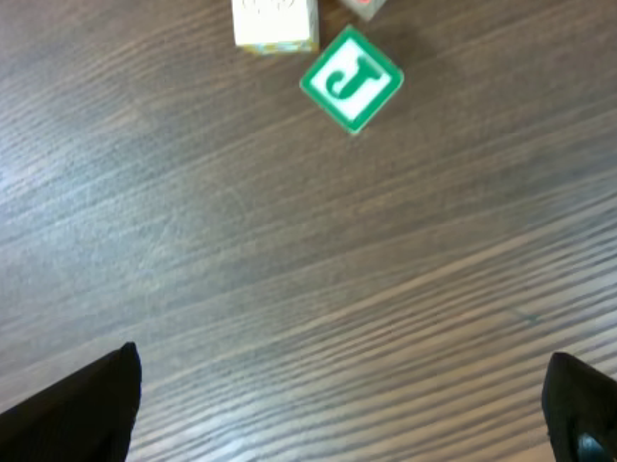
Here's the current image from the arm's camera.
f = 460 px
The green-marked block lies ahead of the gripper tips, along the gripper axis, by 11 cm.
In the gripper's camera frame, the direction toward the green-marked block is up.
